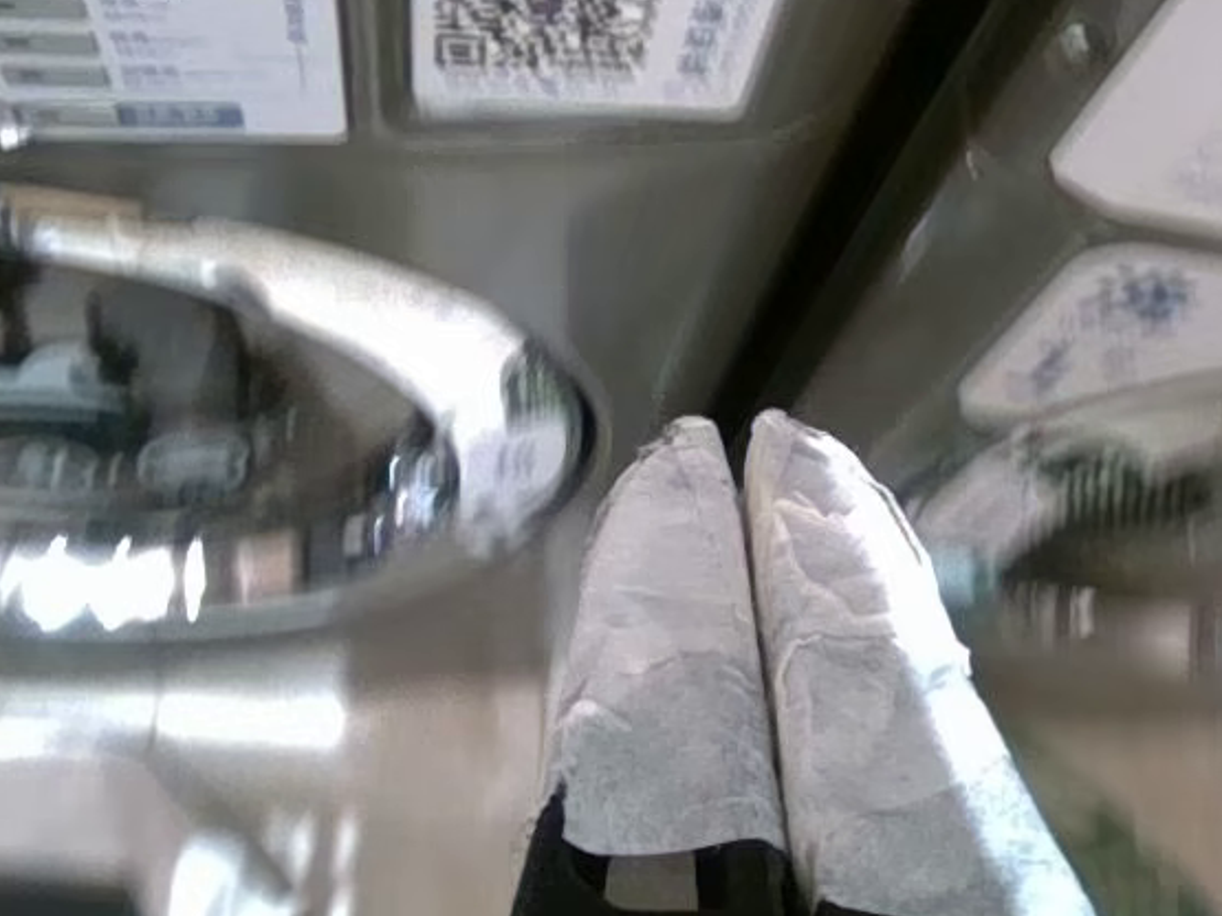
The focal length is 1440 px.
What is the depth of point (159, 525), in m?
0.817
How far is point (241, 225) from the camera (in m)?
0.500
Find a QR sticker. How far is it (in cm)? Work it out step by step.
Position in the image: (588, 12)
Opposite edges: (412, 9), (775, 12)
Size in pixels = √((775 - 412)² + (12 - 9)²) = 363 px
Real size ≈ 10.0 cm
Distance from the camera = focal length · real size / size in pixels = 1440 · 10.0 / 363 = 39.7 cm
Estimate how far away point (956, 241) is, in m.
0.520
